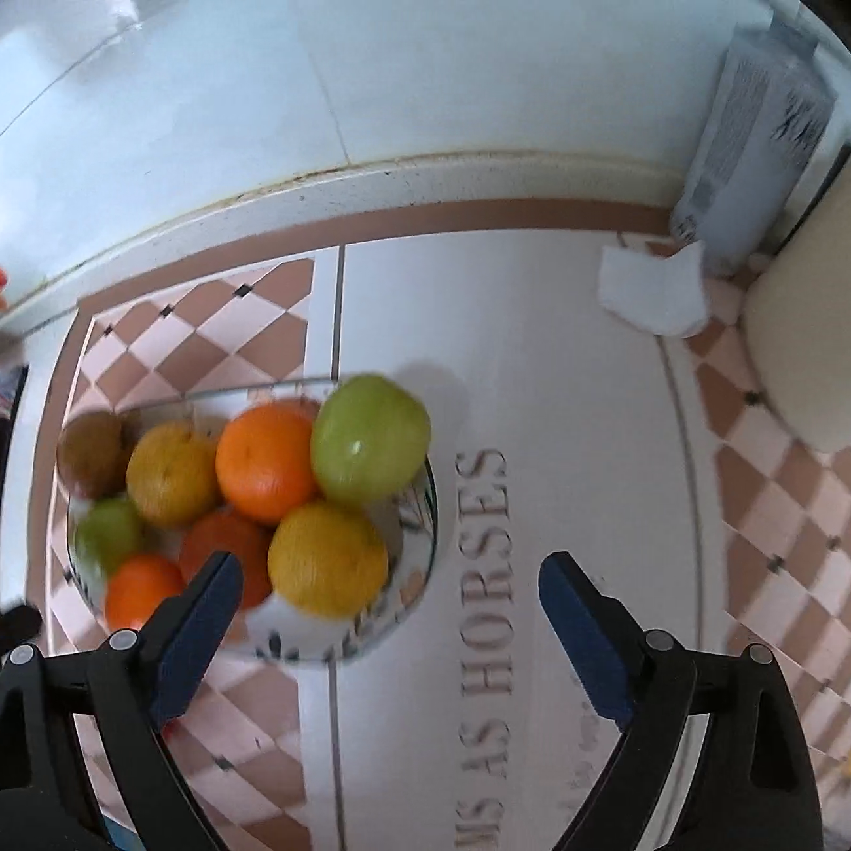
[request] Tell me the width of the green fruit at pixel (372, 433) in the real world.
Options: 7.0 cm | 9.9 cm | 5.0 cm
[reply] 5.0 cm
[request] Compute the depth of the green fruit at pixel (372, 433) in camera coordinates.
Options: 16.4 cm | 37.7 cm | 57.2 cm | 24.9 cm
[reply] 16.4 cm
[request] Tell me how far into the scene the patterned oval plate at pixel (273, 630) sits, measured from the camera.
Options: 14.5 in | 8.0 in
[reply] 8.0 in
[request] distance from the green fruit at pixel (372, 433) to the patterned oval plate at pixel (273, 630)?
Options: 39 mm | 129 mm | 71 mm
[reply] 129 mm
